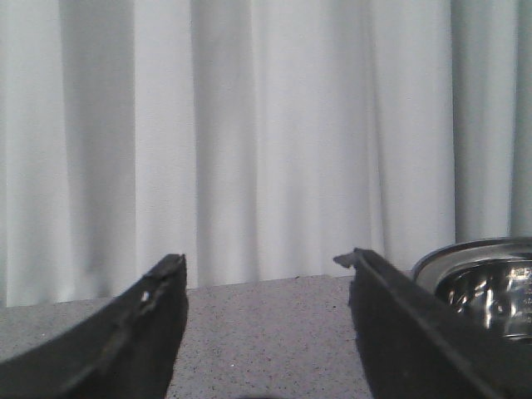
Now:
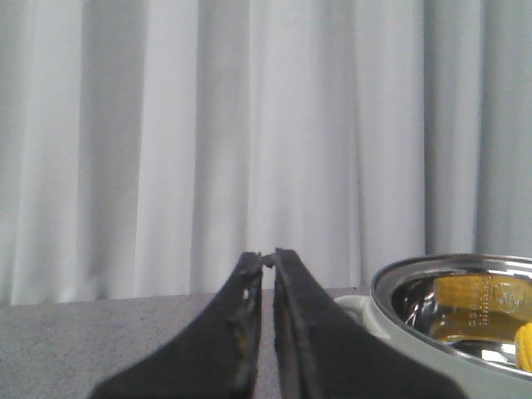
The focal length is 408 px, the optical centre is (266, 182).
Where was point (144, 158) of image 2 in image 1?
[139, 140]
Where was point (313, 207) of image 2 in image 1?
[331, 187]
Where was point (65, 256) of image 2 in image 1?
[60, 253]
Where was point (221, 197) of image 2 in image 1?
[227, 180]
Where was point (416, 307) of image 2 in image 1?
[464, 301]
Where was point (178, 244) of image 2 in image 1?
[182, 235]
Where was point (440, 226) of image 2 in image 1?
[474, 201]
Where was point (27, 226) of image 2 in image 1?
[15, 222]
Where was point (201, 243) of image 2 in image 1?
[208, 232]
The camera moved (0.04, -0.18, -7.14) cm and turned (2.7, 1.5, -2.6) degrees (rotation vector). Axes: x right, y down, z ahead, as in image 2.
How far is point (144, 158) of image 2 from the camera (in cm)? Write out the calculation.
In image 1: (139, 140)
Lens distortion: small
With the camera's turn undone = (139, 140) rotated by (-2.7, -1.5, 2.6) degrees = (129, 153)
Parallax in x = 129 - 144 = -15 px
Pixels from centre = 129 - 266 = -137 px
Depth = (focal length * move right - pixels from centre * move ahead) / parallax = (408 * 0.04 - (-137) * (-7.14)) / (-15) = (16.32 - 978.18) / (-15) = -961.86 / (-15) = 64.1 cm
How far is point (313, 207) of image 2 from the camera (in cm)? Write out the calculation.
In image 1: (331, 187)
Lens distortion: small
With the camera's turn undone = (331, 187) rotated by (-2.7, -1.5, 2.6) degrees = (319, 209)
Parallax in x = 319 - 313 = 6 px, too small to triangulate
Estimated depth ≈ 68.3 cm
